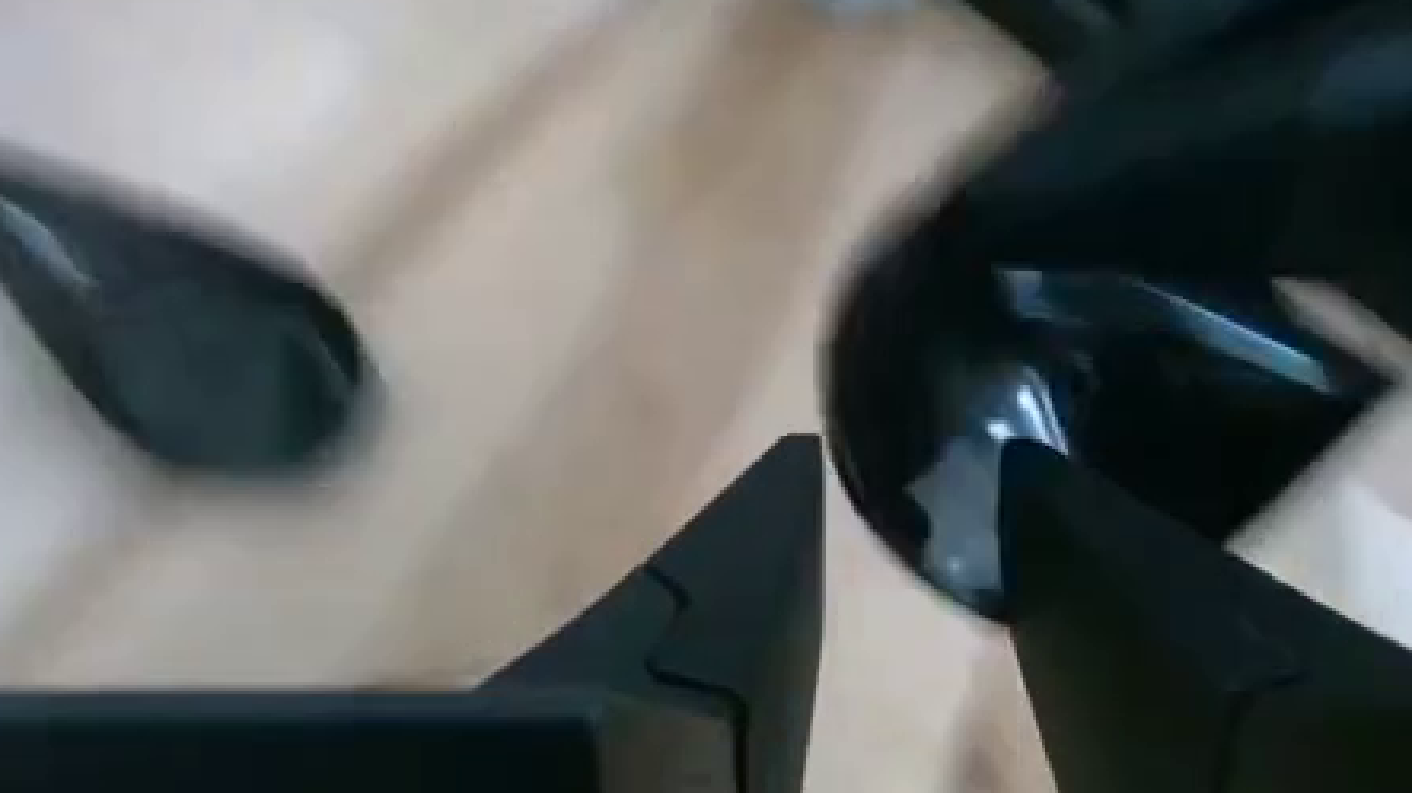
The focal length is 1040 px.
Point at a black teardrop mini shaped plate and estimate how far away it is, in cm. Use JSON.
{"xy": [199, 342], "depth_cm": 21.3}
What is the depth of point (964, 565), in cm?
10.5
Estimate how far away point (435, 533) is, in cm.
22.5
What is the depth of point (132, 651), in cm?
19.0
